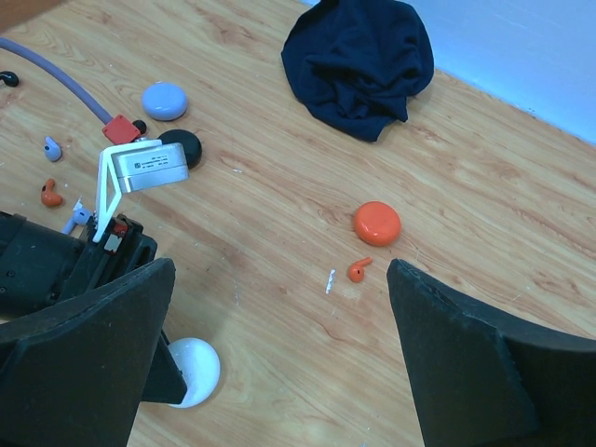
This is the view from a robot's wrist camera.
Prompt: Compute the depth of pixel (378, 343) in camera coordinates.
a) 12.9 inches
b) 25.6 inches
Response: a) 12.9 inches

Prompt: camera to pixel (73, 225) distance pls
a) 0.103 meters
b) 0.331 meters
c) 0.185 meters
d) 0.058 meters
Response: b) 0.331 meters

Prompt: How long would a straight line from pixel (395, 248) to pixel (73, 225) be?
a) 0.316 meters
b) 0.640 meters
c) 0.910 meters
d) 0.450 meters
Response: a) 0.316 meters

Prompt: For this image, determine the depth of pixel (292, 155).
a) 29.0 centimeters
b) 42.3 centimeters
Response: b) 42.3 centimeters

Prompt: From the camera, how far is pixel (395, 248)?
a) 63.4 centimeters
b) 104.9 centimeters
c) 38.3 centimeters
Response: c) 38.3 centimeters

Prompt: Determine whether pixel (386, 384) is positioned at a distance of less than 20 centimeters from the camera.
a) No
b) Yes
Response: a) No

